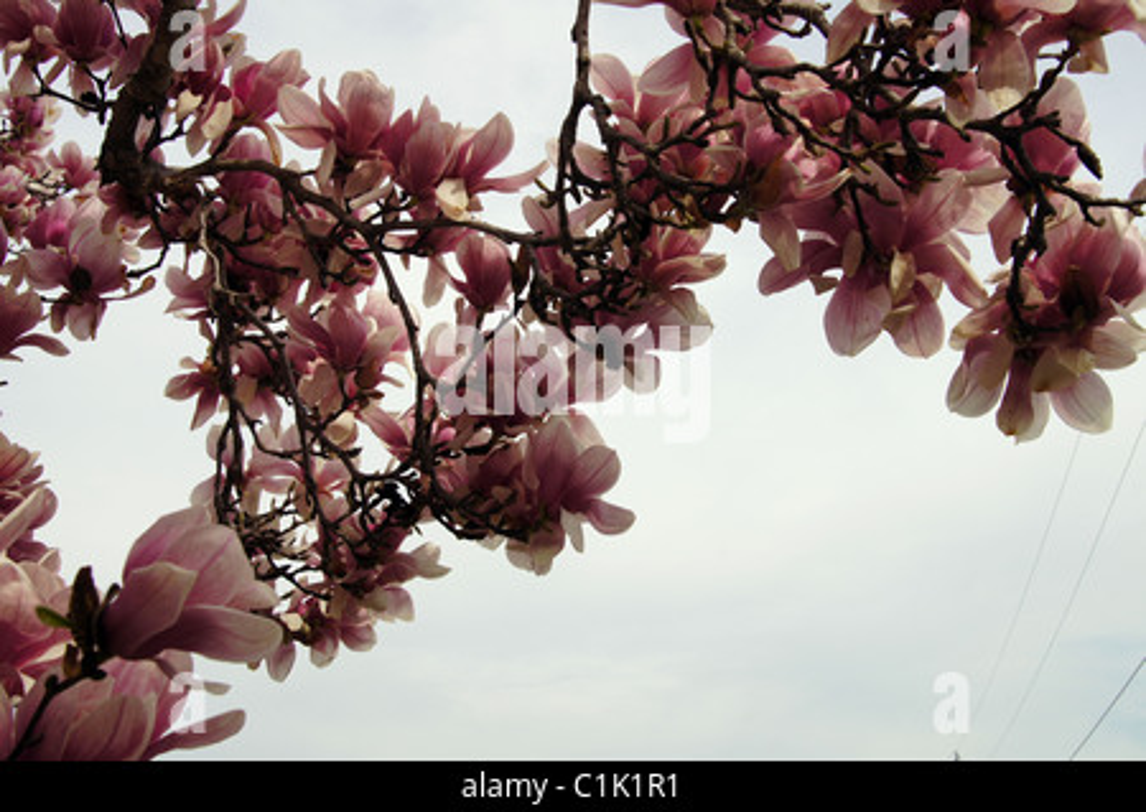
Prompt: Range to the pink magnolia flower located at (887, 263)? No need to be exact.
Response: 998 mm

Prompt: Pixel (227, 640) — depth? No need to be exact.
Response: 761 mm

Prompt: Say which is more distant from the camera: pixel (1022, 103) or the pink petal located at (222, 635).
Response: Pixel (1022, 103)

Prompt: Of the magnolia blossom located at (189, 594) and pixel (884, 176), which one is farther from the camera?
Response: Pixel (884, 176)

Prompt: Depth reading at pixel (151, 670)? No need to be exact.
Response: 794 mm

